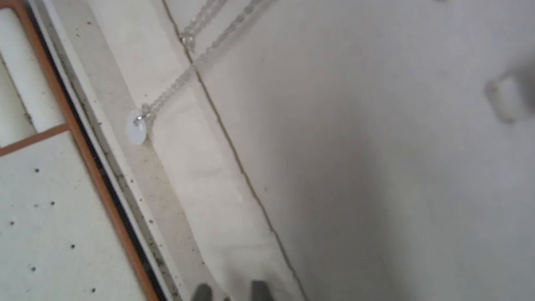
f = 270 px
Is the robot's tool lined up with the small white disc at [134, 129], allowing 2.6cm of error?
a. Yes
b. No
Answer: b. No
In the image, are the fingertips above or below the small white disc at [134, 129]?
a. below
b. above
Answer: a. below
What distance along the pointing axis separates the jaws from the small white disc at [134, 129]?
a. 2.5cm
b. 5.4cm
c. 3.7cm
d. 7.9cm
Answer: b. 5.4cm
